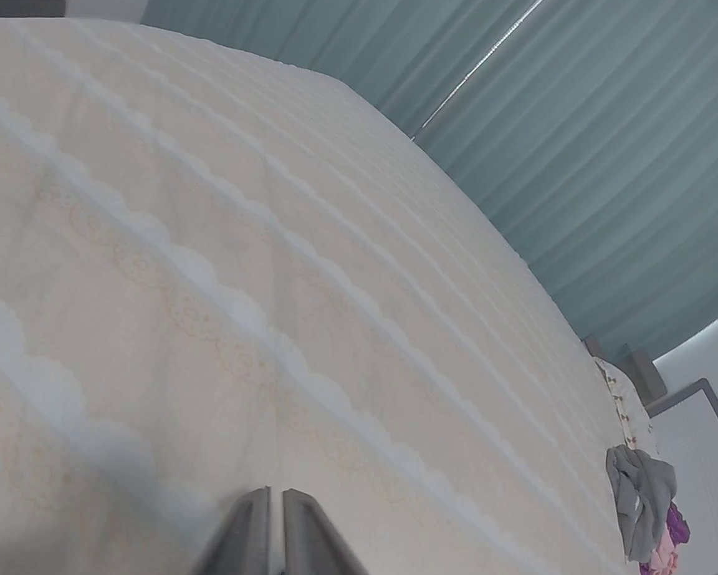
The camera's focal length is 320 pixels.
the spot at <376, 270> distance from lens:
25.2 cm
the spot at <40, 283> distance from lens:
7.8 cm
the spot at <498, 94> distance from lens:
123.2 cm
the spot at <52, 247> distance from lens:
8.8 cm
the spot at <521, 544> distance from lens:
18.4 cm
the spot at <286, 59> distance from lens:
135.2 cm
